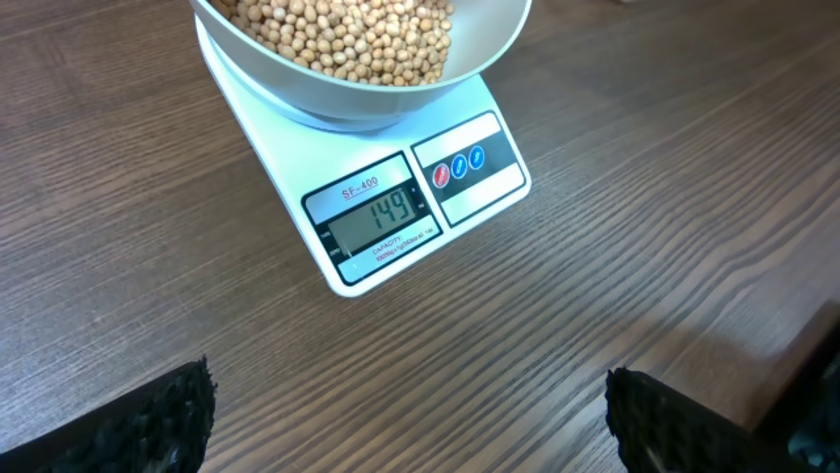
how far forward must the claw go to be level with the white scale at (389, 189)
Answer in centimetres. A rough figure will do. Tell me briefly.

Around 16 cm forward.

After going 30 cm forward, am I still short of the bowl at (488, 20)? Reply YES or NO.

NO

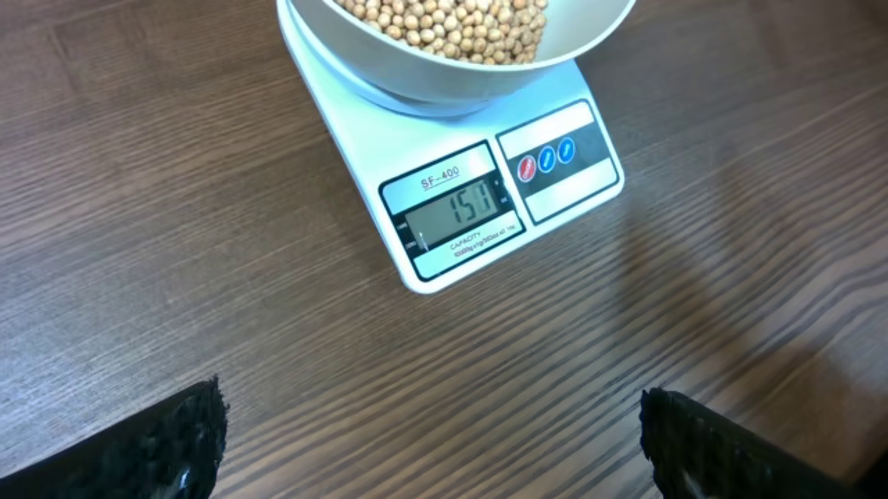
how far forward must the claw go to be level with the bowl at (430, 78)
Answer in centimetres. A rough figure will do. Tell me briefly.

Around 11 cm forward.

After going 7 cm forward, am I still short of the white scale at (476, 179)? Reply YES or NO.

YES

